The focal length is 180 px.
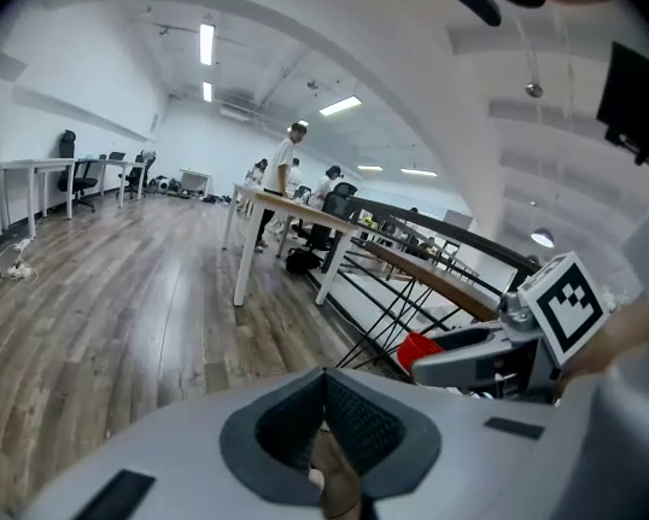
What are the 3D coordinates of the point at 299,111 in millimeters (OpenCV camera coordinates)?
(-693, -4445, 4653)

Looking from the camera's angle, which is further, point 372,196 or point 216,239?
point 372,196

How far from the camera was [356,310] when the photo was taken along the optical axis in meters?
1.55

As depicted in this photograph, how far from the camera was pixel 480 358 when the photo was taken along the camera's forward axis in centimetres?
11.0

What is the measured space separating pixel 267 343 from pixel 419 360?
0.96 meters

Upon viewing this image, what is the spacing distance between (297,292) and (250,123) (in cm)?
606.2

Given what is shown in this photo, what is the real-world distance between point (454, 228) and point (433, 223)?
0.15 metres

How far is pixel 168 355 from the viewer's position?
59.8cm

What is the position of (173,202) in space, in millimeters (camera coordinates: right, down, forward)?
(-3413, -1404, 3354)

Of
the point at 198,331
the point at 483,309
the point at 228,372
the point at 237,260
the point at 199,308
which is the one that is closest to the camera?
the point at 483,309

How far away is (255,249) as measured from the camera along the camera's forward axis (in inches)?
90.04

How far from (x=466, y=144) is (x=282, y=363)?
3679 millimetres

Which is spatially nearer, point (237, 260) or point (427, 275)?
point (427, 275)

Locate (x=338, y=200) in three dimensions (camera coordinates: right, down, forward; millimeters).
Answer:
(151, -645, 1946)

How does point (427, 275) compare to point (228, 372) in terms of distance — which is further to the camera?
point (228, 372)

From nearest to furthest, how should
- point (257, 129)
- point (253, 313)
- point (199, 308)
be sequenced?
point (199, 308)
point (253, 313)
point (257, 129)

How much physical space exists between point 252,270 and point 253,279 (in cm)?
17.1

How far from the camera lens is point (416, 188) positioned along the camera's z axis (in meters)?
5.29

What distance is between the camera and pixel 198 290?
1.12 metres

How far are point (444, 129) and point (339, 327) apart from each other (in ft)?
9.00

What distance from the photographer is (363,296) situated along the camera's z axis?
190.2 centimetres

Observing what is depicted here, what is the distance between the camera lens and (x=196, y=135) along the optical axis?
167.31 inches

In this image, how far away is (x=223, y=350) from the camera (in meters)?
0.77
